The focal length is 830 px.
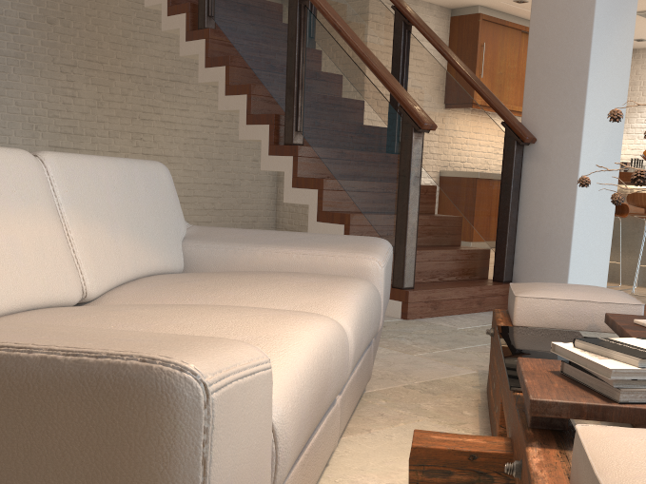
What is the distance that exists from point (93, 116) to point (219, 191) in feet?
5.63

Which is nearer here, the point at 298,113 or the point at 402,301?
the point at 402,301

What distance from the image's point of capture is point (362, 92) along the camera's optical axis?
4802 mm

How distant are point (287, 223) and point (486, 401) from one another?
7.86 meters

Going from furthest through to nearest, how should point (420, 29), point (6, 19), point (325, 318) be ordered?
point (6, 19)
point (420, 29)
point (325, 318)

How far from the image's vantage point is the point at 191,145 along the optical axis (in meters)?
9.89

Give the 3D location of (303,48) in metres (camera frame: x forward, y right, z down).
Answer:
(5.20, -0.11, -1.15)

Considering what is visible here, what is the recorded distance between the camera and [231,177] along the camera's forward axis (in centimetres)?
1027

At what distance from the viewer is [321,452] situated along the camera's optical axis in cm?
182

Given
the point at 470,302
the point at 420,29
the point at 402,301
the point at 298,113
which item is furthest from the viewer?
the point at 420,29

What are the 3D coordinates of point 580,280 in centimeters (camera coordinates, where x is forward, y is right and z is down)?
(493, 156, 23)

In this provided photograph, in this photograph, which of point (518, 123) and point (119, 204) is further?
point (518, 123)

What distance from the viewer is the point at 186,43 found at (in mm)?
6095

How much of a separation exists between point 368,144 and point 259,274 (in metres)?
2.41

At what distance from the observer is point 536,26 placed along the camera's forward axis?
5.04 metres

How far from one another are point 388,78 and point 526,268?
144 centimetres

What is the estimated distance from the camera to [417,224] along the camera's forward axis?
4540 mm

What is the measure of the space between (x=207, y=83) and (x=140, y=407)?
5.25 m

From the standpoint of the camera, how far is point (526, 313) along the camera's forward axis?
8.41ft

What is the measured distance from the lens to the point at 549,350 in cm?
213

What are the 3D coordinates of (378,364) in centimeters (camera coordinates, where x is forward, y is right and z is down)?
(332, 22, 50)

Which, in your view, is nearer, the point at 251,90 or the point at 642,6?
the point at 251,90

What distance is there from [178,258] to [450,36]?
8082mm
